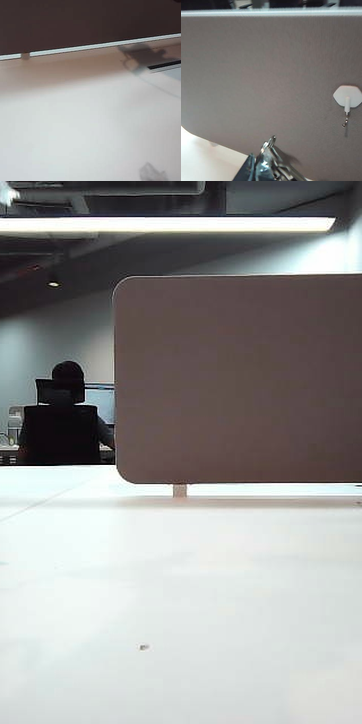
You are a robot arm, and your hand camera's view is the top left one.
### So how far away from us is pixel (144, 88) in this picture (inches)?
roughly 23.7 inches

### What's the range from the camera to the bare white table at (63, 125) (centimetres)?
roughly 45.7 centimetres

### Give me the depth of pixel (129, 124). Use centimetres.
roughly 49.4 centimetres

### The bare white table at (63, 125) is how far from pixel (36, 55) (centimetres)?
roughly 24.9 centimetres

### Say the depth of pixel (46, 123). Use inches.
roughly 17.8 inches

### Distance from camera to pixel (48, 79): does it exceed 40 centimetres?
yep

